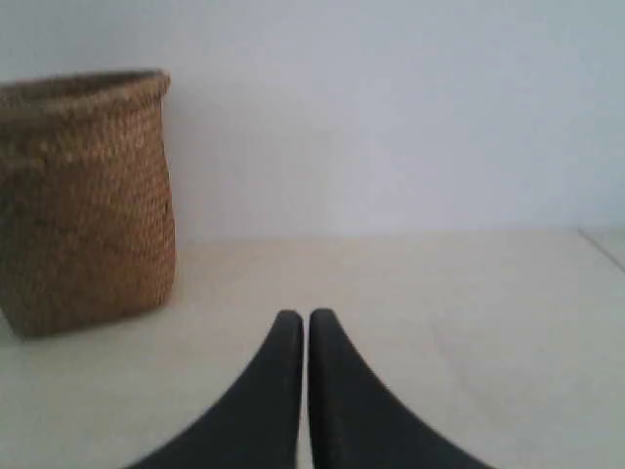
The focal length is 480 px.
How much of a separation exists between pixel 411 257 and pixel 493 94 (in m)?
0.233

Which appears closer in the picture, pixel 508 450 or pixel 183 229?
pixel 508 450

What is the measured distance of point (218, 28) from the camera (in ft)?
1.926

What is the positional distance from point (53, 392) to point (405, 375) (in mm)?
313

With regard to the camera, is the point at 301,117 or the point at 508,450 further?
the point at 301,117

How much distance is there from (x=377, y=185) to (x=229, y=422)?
2.027 feet

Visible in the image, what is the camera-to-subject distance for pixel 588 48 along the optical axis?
23.24 inches

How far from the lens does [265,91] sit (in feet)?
2.031

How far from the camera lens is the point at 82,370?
17.97 inches

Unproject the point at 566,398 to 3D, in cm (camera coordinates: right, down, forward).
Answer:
(20.7, 15.1, 39.3)

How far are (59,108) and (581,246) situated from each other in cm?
62.3

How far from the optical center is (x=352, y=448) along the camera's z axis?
0.063 m

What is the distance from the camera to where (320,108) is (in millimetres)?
628

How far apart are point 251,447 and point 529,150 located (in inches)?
26.31

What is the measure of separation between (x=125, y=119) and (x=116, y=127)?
0.013m

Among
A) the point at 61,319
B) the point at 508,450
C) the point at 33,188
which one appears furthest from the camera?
the point at 61,319

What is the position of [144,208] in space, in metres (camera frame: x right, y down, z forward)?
(-0.174, -0.003, 0.505)

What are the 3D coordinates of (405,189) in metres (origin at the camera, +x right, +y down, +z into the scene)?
(0.133, -0.031, 0.677)

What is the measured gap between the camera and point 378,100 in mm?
622

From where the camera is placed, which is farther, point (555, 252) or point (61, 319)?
point (555, 252)

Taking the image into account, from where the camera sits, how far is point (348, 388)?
80 millimetres

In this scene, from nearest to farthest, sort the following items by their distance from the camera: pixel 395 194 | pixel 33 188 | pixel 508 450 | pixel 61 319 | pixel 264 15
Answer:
pixel 508 450
pixel 33 188
pixel 61 319
pixel 264 15
pixel 395 194

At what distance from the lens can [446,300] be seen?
53.2cm
